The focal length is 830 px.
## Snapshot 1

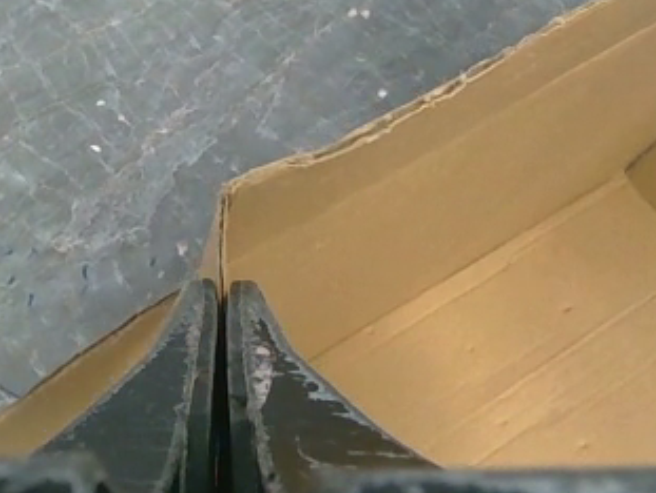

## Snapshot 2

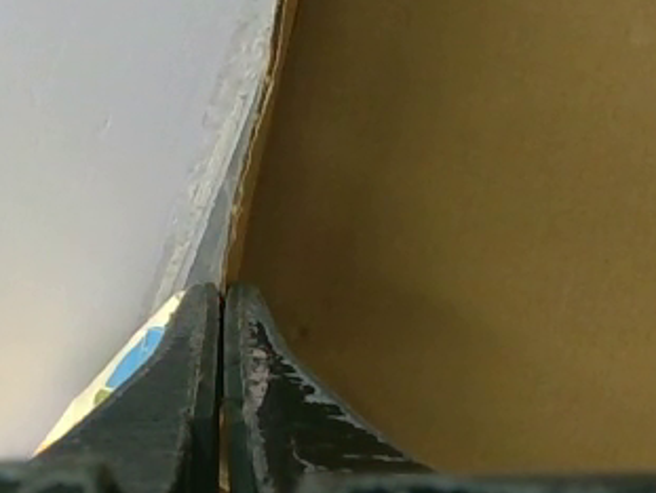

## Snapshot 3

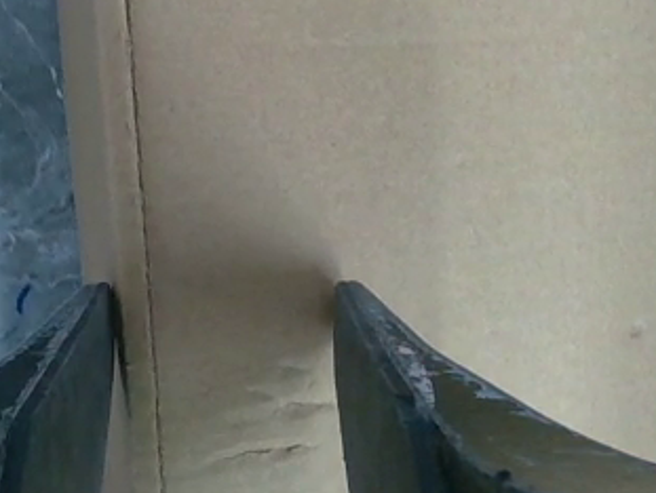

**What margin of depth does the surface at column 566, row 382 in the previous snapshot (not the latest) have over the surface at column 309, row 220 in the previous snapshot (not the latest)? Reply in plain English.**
Taking the surface at column 309, row 220 in the previous snapshot (not the latest) as the reference, the surface at column 566, row 382 in the previous snapshot (not the latest) is farther away by 2.8 cm.

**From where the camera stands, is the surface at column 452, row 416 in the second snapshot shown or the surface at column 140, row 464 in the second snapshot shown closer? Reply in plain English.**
Comparing the surface at column 452, row 416 in the second snapshot shown with the surface at column 140, row 464 in the second snapshot shown, the nearer to the camera is the surface at column 140, row 464 in the second snapshot shown.

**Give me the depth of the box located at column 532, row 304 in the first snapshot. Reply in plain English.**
Relative to the camera, the box located at column 532, row 304 in the first snapshot sits at a depth of 39.1 cm.

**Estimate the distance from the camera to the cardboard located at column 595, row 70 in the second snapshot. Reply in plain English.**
Judging by eye, the cardboard located at column 595, row 70 in the second snapshot is 19.7 cm from the camera.

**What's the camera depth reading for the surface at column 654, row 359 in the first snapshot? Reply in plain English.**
The scene depth at the surface at column 654, row 359 in the first snapshot is 39.6 cm.

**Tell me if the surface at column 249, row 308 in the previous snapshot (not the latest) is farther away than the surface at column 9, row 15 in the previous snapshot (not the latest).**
No.

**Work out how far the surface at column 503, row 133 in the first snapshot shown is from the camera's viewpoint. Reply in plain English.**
From the lens, the surface at column 503, row 133 in the first snapshot shown is about 23.6 cm away.

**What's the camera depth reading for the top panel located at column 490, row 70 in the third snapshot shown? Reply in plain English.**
Measured from the camera, the top panel located at column 490, row 70 in the third snapshot shown is 16.1 cm away.

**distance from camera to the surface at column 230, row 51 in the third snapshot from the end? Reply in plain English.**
Seen from the camera, the surface at column 230, row 51 in the third snapshot from the end lies at a depth of 43.3 cm.

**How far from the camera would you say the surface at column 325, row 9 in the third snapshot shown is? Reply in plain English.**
Seen from the camera, the surface at column 325, row 9 in the third snapshot shown lies at a depth of 14.6 cm.

